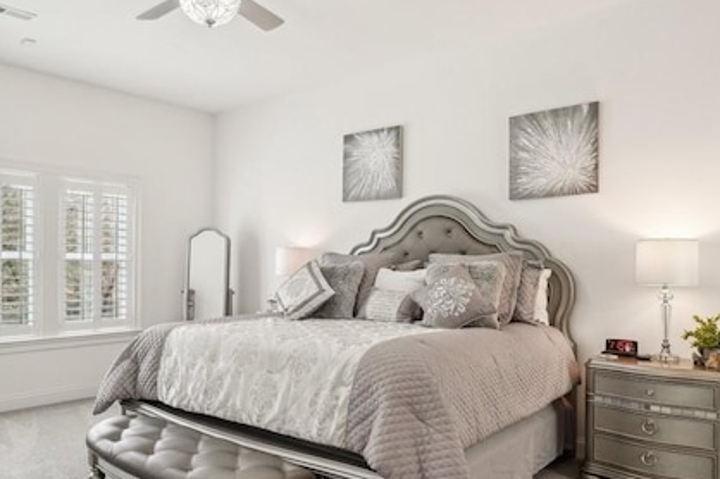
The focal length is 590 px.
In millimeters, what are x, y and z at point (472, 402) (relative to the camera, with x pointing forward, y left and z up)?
(2581, -475, -700)

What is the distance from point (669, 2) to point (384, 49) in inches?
71.1

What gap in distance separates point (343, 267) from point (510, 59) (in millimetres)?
1900

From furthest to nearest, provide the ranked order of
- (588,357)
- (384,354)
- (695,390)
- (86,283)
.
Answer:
(86,283) > (588,357) > (695,390) > (384,354)

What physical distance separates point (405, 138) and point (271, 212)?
1639mm

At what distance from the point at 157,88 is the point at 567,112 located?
3506 millimetres

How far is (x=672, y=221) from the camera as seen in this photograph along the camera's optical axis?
148 inches

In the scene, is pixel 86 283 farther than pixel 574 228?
Yes

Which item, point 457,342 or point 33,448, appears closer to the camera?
point 457,342

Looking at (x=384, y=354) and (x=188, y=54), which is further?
(x=188, y=54)

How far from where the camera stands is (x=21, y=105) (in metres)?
4.72

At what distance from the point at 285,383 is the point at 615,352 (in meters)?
2.07

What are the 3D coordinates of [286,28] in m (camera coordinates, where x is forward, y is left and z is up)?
(4.12, 0.52, 1.46)

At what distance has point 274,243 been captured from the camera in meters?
5.81

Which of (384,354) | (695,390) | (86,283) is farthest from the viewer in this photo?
(86,283)

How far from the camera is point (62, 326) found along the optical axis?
4973 mm

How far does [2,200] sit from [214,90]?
2.11m

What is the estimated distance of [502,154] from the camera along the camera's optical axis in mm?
4429

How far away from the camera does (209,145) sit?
20.8 feet

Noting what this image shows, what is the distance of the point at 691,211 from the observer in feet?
12.2

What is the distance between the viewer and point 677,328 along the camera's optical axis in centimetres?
373

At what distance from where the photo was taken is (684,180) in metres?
3.74

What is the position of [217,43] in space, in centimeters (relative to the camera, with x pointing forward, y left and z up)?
(433, 106, 144)
